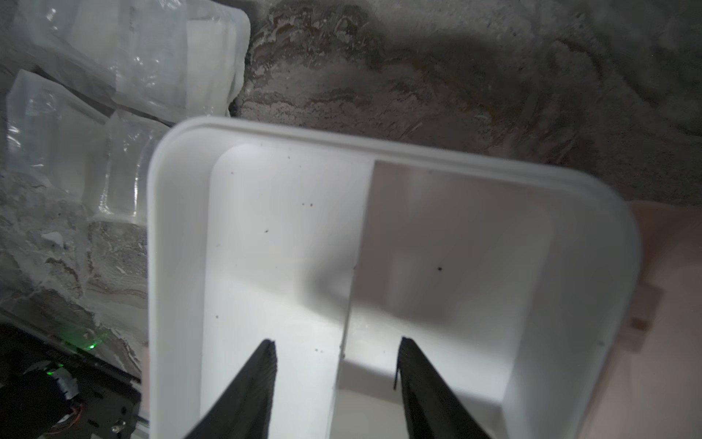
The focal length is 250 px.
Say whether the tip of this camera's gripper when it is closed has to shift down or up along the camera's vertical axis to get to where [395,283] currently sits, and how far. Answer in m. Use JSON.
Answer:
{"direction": "up", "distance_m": 0.023}

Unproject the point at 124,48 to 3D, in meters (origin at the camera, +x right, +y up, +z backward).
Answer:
(-0.189, 0.136, -0.214)

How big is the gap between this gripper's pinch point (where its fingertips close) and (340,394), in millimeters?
39

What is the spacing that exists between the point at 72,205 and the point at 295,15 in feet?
0.909

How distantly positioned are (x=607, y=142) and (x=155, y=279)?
293mm

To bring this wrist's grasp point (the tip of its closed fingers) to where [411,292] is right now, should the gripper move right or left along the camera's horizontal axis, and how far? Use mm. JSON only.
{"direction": "right", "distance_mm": 31}

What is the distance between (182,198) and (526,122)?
22.9cm

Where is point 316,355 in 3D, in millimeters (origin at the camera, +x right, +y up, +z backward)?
(-12, -63, -119)

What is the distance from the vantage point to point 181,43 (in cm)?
20.7

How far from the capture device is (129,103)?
0.727ft

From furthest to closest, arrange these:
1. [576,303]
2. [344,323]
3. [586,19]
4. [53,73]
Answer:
[53,73] > [586,19] > [344,323] > [576,303]

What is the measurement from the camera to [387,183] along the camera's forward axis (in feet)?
0.330

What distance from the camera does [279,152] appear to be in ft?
0.346

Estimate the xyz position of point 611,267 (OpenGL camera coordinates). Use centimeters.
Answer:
(8.2, -1.5, -7.4)

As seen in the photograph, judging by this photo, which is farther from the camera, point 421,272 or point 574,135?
point 574,135

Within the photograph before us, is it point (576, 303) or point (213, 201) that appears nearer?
point (576, 303)

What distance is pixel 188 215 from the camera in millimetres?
112

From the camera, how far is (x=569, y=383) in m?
0.082

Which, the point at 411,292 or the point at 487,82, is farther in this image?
the point at 487,82

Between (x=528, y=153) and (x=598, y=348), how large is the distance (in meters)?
0.151

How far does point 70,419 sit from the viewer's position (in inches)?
10.82

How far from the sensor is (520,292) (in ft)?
0.325

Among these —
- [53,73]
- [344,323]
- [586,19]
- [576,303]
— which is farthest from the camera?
[53,73]

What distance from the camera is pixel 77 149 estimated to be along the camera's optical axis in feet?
0.769

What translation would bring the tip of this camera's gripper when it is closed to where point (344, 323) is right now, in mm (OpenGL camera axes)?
(1, 4, -18)

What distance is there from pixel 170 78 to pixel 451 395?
0.277 m

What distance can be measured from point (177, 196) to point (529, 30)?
9.65 inches
